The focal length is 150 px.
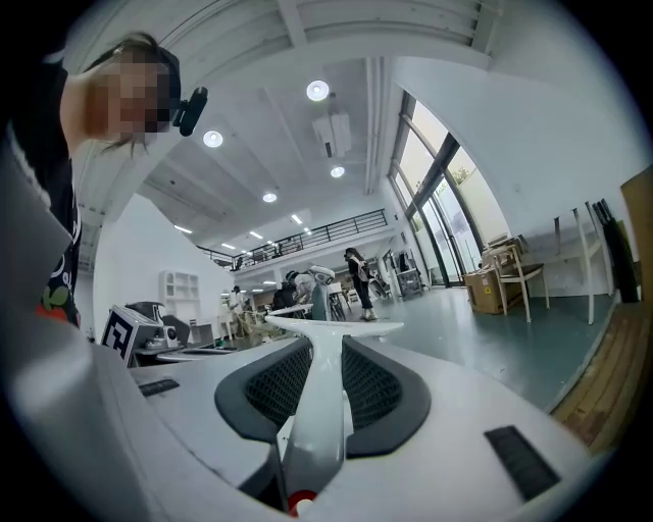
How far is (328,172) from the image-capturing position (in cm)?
556.4

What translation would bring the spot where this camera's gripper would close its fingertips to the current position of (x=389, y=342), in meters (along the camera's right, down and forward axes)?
(0.745, 0.934, 1.517)

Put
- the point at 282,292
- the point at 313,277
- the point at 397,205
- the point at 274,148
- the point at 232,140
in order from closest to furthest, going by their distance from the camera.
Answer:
the point at 313,277, the point at 282,292, the point at 232,140, the point at 274,148, the point at 397,205

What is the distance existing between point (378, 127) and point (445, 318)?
4787 millimetres

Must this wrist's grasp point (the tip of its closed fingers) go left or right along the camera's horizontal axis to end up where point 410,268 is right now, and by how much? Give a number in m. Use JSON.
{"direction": "right", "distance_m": 2.693}

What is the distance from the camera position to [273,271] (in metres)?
6.410

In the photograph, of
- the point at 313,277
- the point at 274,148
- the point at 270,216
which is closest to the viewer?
the point at 313,277

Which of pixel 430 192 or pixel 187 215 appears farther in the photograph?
pixel 187 215

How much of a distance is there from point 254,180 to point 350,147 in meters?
3.732

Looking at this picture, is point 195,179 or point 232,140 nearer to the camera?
point 232,140

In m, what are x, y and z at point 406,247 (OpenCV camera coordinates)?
(2.736, -0.414, 4.932)

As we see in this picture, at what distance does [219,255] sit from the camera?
6332 mm

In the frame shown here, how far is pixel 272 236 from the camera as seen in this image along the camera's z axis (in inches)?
281.79

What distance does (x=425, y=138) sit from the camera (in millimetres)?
2507

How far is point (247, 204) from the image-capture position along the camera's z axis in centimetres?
632.4

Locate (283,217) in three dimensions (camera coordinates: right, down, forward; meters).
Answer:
(-1.987, -1.881, 6.656)

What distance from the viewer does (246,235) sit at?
7142 mm

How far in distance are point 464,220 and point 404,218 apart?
2.600m

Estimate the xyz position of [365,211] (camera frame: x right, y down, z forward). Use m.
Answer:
(1.653, -2.044, 6.296)

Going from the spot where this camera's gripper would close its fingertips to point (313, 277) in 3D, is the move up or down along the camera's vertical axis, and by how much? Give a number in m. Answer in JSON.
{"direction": "down", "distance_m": 0.243}

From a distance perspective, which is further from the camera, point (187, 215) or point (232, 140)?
point (187, 215)

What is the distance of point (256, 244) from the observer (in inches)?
289.27

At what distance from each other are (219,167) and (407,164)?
6.036m

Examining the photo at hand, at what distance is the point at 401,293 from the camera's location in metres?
4.807

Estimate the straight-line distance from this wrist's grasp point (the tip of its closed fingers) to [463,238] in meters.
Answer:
3.723

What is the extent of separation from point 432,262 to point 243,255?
7.837 meters

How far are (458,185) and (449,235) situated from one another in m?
1.167
